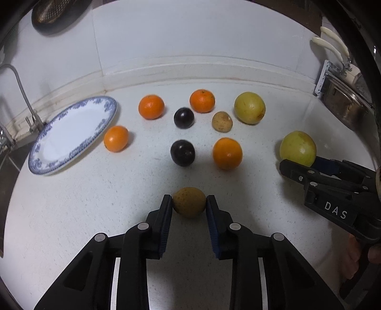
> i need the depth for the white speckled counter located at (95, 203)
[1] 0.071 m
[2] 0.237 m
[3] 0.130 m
3
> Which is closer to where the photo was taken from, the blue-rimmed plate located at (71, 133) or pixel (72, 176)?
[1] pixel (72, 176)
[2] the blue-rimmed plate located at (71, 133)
1
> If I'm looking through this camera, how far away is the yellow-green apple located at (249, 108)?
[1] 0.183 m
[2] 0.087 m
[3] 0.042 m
1
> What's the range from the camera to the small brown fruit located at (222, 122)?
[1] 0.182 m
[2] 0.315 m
1
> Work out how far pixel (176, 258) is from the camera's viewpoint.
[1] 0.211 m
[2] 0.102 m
2
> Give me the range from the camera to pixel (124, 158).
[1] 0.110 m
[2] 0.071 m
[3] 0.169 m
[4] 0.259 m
3
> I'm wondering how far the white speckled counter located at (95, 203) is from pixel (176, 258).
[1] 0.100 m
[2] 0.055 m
1
